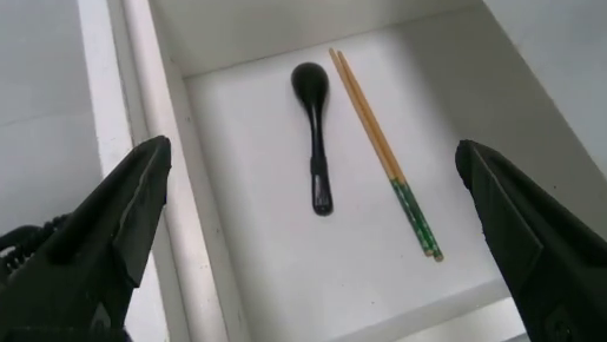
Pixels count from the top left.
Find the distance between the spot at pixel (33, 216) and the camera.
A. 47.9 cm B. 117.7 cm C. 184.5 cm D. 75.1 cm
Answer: D
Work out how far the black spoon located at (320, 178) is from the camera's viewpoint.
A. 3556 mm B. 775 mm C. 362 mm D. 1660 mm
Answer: C
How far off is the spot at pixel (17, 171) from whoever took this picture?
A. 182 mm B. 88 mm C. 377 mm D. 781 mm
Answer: D
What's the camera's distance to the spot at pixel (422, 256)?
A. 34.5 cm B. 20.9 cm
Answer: A
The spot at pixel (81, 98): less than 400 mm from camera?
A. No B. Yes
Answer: A
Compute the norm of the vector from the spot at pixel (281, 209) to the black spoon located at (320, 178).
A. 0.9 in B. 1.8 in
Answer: B
